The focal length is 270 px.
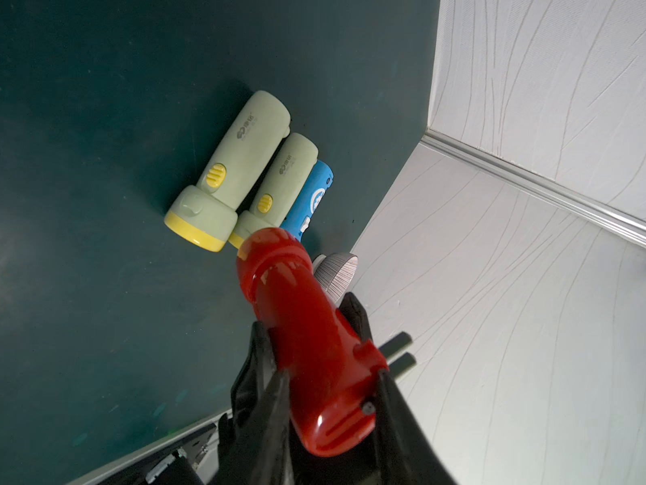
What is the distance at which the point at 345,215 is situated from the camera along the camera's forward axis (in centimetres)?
51.3

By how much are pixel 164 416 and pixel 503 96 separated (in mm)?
731

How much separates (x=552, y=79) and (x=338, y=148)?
0.37 metres

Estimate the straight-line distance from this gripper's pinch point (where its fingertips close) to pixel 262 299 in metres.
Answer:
0.06

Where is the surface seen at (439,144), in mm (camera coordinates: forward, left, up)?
(693, -307, 243)

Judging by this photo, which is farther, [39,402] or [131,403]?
[131,403]

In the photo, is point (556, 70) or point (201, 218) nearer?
point (201, 218)

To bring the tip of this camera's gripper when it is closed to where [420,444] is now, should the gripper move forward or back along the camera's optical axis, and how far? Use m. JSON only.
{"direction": "back", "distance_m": 0.031}

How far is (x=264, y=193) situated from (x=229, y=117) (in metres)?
0.07

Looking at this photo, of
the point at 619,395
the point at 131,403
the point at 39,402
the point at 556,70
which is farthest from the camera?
the point at 619,395

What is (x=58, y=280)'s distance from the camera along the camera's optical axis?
0.18 m

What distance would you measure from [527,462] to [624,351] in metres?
0.28

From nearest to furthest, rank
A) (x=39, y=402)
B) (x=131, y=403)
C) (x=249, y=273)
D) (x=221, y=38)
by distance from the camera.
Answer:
(x=249, y=273) → (x=221, y=38) → (x=39, y=402) → (x=131, y=403)

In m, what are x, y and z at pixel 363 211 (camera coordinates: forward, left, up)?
(0.583, -0.088, 0.064)

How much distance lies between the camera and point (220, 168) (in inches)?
7.86

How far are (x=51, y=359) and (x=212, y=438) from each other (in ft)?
1.22

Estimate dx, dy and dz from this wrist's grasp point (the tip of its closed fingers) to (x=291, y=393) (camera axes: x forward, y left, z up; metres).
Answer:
(0.002, 0.016, -0.003)

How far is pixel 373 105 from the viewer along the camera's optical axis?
0.39 metres

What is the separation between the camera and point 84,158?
15.7cm

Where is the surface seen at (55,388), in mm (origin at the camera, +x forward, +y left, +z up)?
(217, 201, -103)

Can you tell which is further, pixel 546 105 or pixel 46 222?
pixel 546 105

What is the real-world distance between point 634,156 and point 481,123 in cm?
25.8

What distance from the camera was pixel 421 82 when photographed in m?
0.50

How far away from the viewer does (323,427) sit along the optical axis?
0.09m

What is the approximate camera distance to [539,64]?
0.41m

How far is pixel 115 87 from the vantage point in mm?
151

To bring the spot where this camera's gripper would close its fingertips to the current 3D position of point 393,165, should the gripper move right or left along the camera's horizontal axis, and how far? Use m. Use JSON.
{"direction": "right", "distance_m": 0.153}
